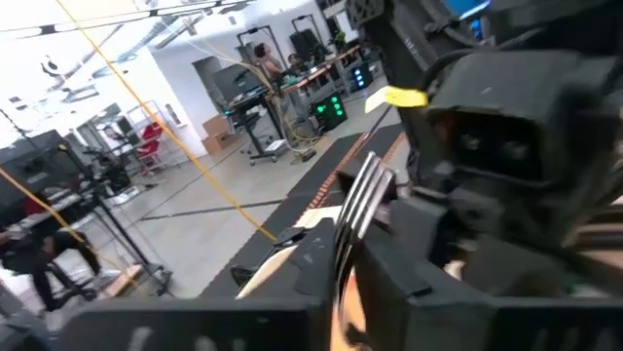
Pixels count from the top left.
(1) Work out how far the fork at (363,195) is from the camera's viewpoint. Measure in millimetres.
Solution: 98 millimetres or so.
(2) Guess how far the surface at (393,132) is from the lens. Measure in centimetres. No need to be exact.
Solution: The depth is 360 centimetres.
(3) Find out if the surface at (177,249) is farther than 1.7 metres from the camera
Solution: yep
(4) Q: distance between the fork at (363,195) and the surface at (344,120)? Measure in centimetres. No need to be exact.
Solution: The distance is about 505 centimetres.
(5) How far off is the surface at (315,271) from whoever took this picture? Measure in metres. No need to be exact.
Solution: The camera is 0.07 metres from the surface at (315,271).
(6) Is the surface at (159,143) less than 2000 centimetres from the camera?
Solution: yep
